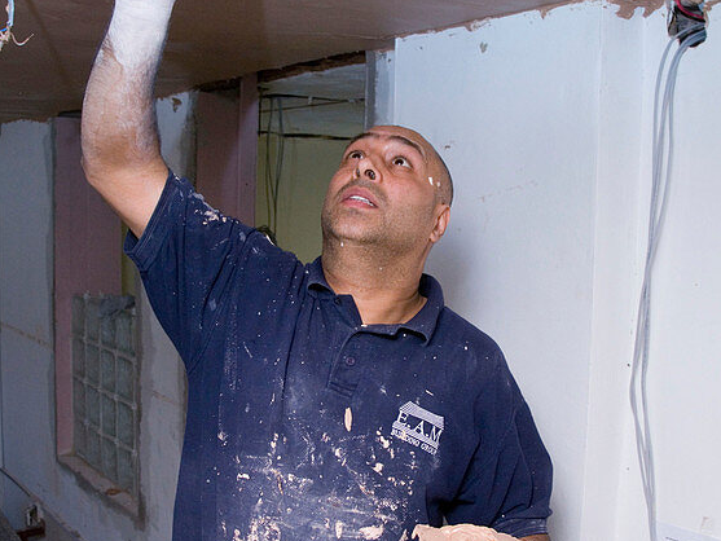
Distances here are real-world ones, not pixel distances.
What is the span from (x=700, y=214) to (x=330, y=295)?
657 millimetres

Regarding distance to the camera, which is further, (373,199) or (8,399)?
(8,399)

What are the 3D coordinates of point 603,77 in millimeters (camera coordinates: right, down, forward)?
(423, -336, 1473)

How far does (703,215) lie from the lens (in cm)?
146

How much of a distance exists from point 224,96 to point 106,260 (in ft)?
4.25

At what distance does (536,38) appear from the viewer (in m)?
1.58

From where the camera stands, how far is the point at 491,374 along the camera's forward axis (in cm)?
142

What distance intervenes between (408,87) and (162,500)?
1843mm

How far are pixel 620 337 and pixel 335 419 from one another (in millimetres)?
576

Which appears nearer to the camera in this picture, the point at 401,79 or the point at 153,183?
the point at 153,183

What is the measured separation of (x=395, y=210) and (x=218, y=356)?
38 centimetres

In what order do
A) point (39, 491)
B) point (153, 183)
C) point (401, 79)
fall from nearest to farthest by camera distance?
point (153, 183) < point (401, 79) < point (39, 491)

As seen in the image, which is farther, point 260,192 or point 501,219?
point 260,192

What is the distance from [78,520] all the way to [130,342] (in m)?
0.97

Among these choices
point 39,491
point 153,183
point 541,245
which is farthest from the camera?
point 39,491

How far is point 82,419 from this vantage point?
12.0ft

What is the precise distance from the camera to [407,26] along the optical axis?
5.77 ft

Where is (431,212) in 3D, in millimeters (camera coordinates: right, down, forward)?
(124, -100, 1464)

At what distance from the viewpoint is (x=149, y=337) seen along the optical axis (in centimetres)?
309

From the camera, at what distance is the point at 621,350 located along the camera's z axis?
154 centimetres

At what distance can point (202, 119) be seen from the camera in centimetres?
273

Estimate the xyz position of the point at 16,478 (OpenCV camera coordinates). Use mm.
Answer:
(-1754, 1059, 4193)

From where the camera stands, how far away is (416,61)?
6.07 ft
